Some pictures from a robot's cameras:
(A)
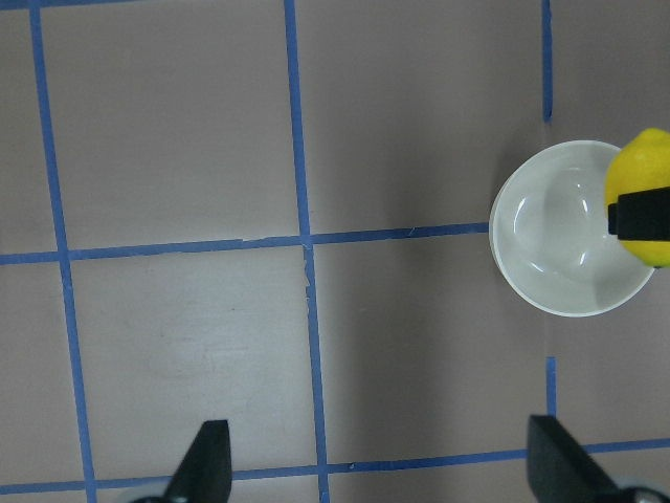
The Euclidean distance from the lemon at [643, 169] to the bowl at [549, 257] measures 18.2 cm.
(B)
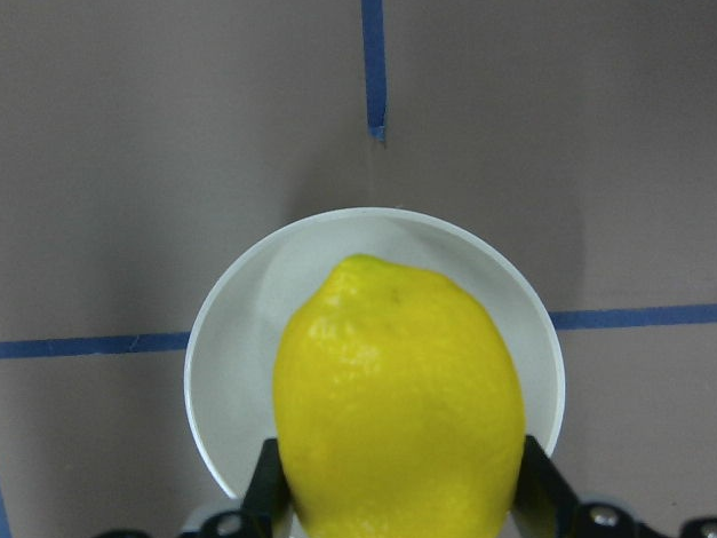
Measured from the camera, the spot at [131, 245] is 27.6 cm away.
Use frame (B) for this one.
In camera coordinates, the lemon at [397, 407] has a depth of 11.9 cm.
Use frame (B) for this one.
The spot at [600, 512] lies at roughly 10.9 cm from the camera.
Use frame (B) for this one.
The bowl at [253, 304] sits 24.4 cm from the camera.
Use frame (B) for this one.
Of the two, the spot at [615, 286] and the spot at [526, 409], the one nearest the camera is the spot at [526, 409].
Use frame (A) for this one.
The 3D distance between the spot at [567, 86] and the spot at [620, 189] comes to 19.0 cm.
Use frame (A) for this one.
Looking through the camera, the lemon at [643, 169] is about 31.2 cm away.
